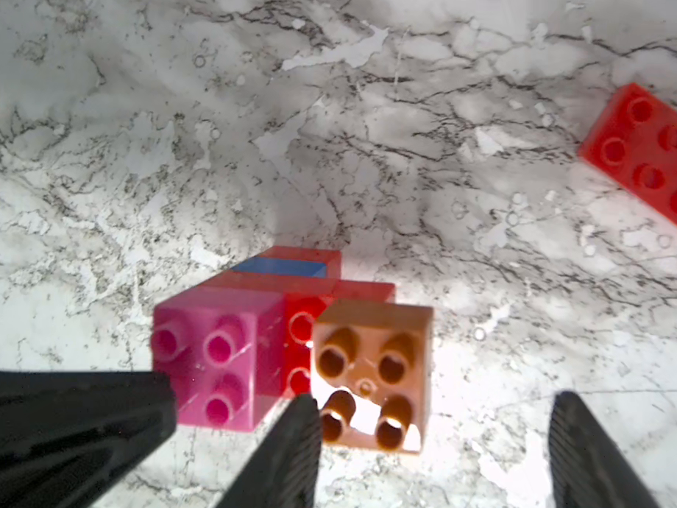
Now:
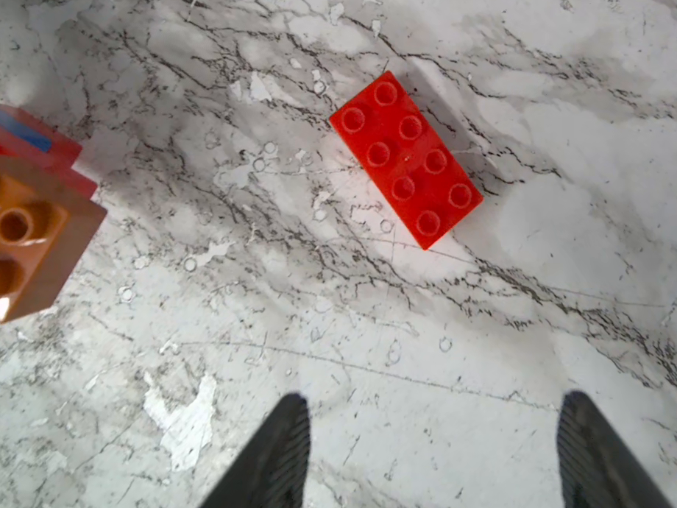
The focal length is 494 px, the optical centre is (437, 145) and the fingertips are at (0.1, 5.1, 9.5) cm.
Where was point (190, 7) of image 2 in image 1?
[394, 86]
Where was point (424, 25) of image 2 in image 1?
[640, 11]
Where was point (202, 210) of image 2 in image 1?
[473, 279]
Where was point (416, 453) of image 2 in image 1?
out of view
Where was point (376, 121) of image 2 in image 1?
[636, 142]
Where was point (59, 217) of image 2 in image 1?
[418, 341]
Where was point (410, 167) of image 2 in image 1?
out of view
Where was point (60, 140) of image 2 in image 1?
[329, 256]
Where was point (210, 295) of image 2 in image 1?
[507, 358]
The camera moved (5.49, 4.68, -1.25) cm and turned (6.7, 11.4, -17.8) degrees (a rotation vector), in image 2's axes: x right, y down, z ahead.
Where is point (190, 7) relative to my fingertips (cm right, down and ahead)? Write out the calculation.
Same point in image 1: (394, 86)
Lens distortion: small
Without the rotation = (394, 86) rotated by (-6.7, -11.4, 17.8) degrees = (306, 116)
Disparity in x = 306 − 190 = 116 px
Pixels from centre = 306 − 437 = -131 px
Depth = (focal length × move right − pixels from centre × move ahead) / disparity = (494 × 5.49 − (-131) × (-1.25)) / 116 = (2712.06 − 163.75) / 116 = 2548.31 / 116 = 22.0 cm
Right of the camera ≈ -11.0 cm
Down from the camera ≈ -5.7 cm
Offset = (right, down, depth) − fingertips = (-11.0, -5.7, 22.0) − (0.1, 5.1, 9.5) = (-11.1, -10.8, 12.5) cm
Between the fingers? no
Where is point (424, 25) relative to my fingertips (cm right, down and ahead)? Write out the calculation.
Same point in image 1: (640, 11)
Lens distortion: small
Without the rotation = (640, 11) rotated by (-6.7, -11.4, 17.8) degrees = (551, 125)
Disparity in x = 551 − 424 = 127 px
Pixels from centre = 551 − 437 = 114 px
Depth = (focal length × move right − pixels from centre × move ahead) / disparity = (494 × 5.49 − 114 × (-1.25)) / 127 = (2712.06 − (-142.5)) / 127 = 2854.56 / 127 = 22.5 cm
Right of the camera ≈ -0.5 cm
Down from the camera ≈ -5.1 cm
Offset = (right, down, depth) − fingertips = (-0.5, -5.1, 22.5) − (0.1, 5.1, 9.5) = (-0.6, -10.2, 13.0) cm
Between the fingers? no
